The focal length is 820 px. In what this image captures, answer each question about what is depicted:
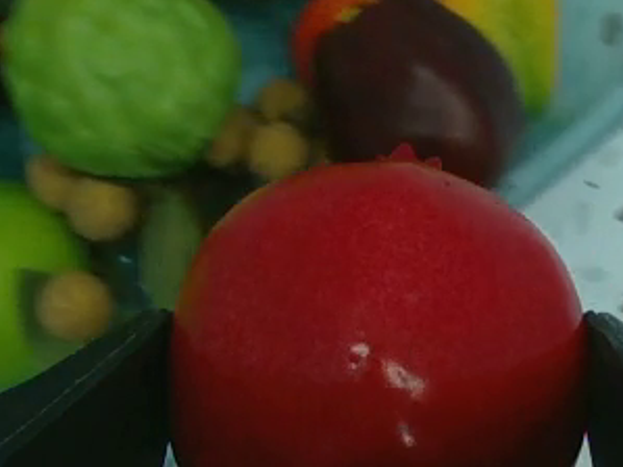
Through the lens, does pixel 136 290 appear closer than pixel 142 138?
No

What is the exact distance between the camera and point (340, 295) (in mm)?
117

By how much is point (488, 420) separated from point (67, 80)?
19.5cm

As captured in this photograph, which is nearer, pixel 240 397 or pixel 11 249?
pixel 240 397

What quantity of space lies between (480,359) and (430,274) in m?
0.014

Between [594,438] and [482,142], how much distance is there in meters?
0.159

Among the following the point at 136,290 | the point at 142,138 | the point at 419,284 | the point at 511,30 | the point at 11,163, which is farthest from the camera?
the point at 11,163

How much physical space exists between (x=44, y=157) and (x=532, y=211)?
8.75 inches

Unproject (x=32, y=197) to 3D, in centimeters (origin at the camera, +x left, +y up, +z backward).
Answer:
(10.0, 1.4, -31.0)

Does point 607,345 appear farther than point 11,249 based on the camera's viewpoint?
No

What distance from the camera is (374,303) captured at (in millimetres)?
115

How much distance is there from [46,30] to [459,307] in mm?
194

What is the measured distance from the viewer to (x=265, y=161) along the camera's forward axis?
305 mm

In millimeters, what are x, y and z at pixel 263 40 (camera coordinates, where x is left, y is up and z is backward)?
(22, 92, -390)

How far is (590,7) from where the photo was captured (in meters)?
0.344

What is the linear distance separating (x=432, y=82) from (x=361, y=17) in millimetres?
36

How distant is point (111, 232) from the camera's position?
29.4cm

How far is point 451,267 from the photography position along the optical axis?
0.391ft

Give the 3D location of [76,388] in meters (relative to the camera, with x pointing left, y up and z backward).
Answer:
(0.030, -0.020, -0.110)

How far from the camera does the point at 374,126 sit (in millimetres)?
280

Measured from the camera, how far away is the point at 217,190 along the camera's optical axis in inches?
11.80

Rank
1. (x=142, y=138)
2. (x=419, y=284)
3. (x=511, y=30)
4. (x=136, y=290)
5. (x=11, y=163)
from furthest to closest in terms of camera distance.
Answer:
(x=11, y=163)
(x=511, y=30)
(x=136, y=290)
(x=142, y=138)
(x=419, y=284)

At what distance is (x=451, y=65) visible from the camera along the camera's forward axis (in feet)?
0.894
